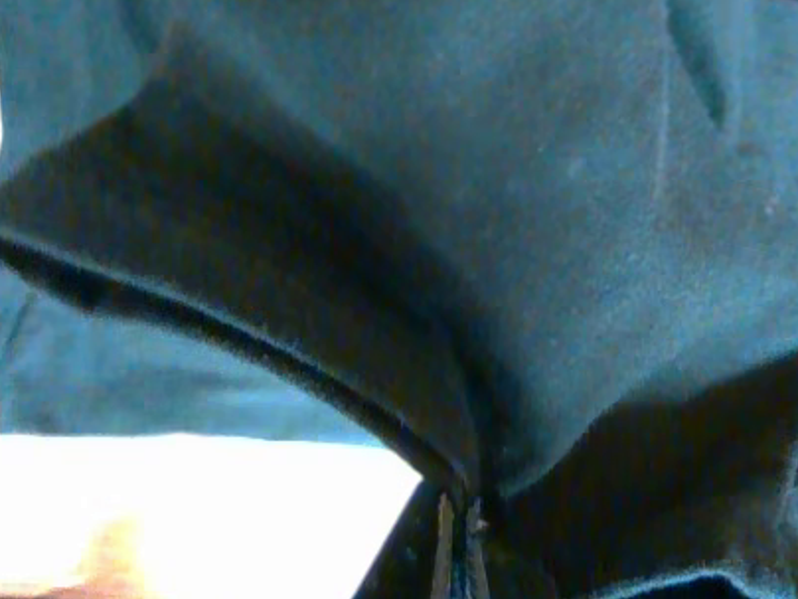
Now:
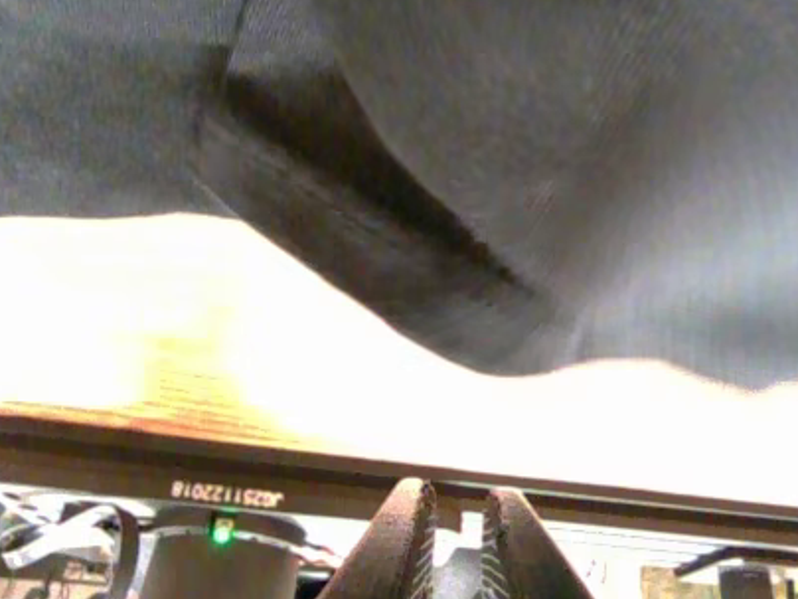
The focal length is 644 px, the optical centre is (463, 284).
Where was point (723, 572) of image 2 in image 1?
out of view
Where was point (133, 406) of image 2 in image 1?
[60, 572]
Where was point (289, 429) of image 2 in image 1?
[179, 586]
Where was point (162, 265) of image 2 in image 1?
[139, 466]
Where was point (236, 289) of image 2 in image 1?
[180, 480]
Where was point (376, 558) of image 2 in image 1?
on the gripper
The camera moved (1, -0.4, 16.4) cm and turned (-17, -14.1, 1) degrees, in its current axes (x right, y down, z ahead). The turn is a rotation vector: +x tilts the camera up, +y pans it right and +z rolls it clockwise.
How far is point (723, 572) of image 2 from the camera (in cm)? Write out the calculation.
In image 1: out of view, so can't triangulate
Depth: about 32.2 cm
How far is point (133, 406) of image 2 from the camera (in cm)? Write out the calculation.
In image 1: (60, 572)
Lens distortion: small
Corrected for the turn = (60, 572) rotated by (17, 14.1, -1) degrees = (279, 350)
Parallax in x = 279 - 133 = 146 px
Pixels from centre = 279 - 463 = -184 px
Depth = (focal length * move right - pixels from centre * move ahead) / parallax = (644 * 1 - (-184) * 16.4) / 146 = (644 - (-3017.6)) / 146 = 3661.6 / 146 = 25.1 cm
